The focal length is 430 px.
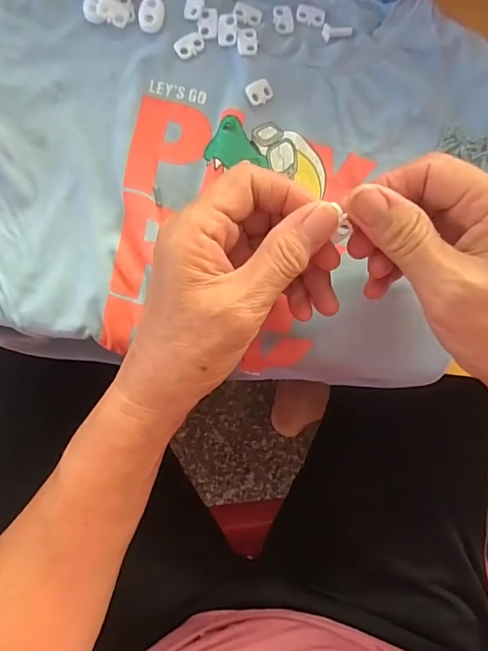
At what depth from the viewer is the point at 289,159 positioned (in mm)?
270

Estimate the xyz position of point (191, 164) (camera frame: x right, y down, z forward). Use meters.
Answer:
(-0.033, -0.099, 0.269)

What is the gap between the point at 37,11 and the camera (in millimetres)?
265

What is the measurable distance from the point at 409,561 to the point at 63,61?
0.44 m

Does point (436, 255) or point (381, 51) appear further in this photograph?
point (381, 51)

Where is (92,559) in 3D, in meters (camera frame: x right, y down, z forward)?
(-0.080, 0.123, 0.228)

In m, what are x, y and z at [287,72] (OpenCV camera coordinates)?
(0.028, -0.161, 0.277)

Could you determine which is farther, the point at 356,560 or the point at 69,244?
the point at 356,560

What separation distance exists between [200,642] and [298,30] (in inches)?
16.78

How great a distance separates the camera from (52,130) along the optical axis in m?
0.26

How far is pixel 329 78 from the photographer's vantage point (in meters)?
0.28

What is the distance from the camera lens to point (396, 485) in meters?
0.38

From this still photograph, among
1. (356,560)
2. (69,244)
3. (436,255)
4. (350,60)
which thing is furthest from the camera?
(356,560)

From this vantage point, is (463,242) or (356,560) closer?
(463,242)

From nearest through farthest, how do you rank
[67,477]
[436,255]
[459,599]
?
[436,255], [67,477], [459,599]

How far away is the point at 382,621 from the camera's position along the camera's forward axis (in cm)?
34.7

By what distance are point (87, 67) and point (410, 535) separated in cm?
41.8

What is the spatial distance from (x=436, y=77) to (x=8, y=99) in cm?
26.5

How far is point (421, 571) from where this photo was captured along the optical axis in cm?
34.7

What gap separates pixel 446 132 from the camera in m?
0.28

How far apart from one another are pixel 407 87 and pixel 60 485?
0.31 meters

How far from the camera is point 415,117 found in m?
0.28

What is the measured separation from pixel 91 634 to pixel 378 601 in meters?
0.23
